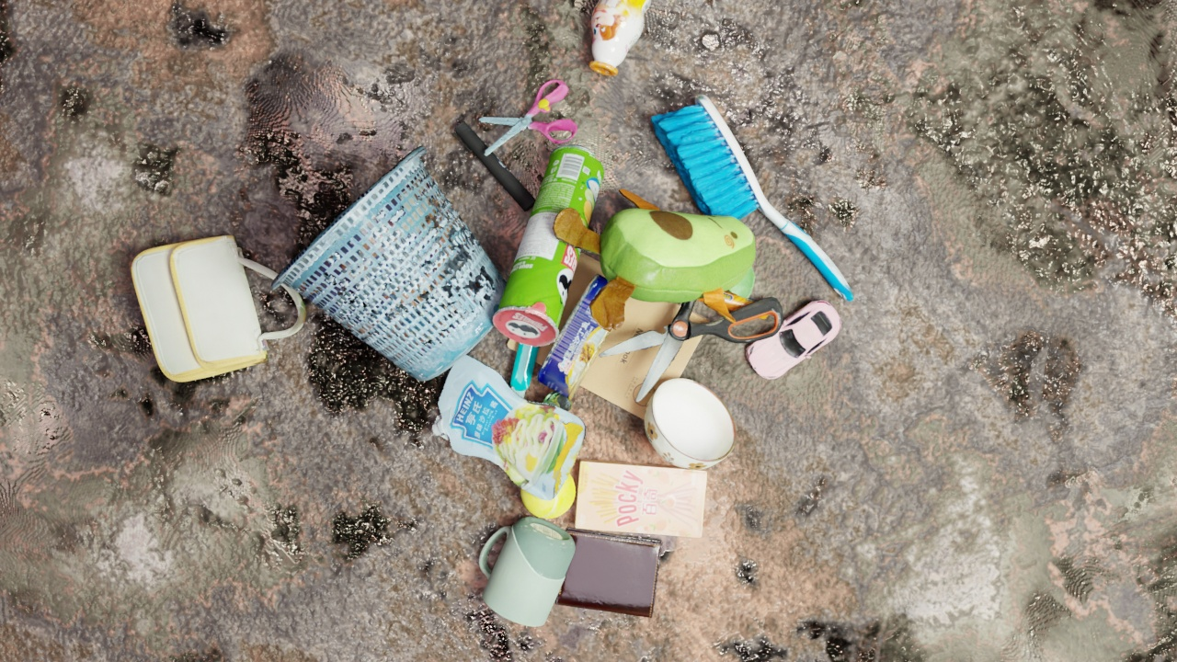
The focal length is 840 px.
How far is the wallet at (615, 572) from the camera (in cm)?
104.5
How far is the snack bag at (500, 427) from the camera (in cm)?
100.1
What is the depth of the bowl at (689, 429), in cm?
100.6
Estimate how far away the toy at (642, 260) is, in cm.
92.8
